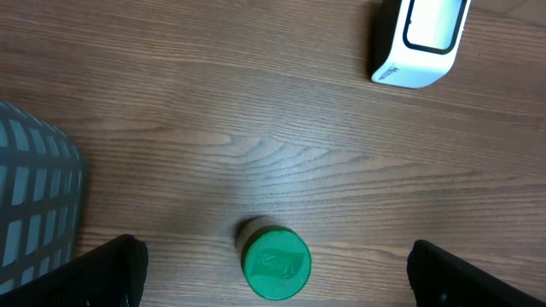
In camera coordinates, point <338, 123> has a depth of 0.375 m.
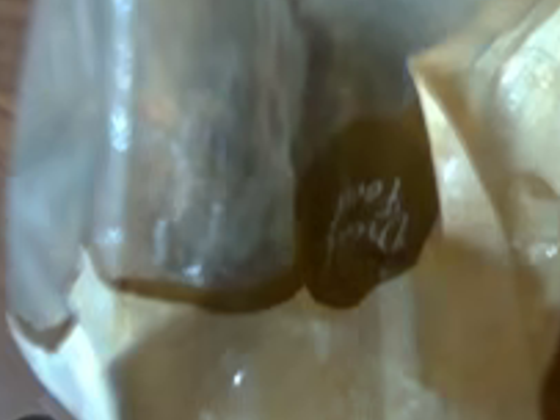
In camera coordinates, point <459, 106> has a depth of 0.103 m.
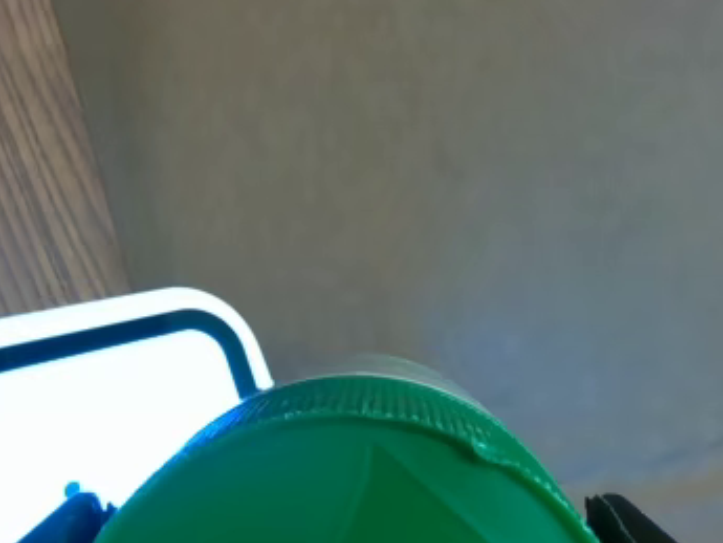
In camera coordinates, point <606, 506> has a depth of 0.087 m.
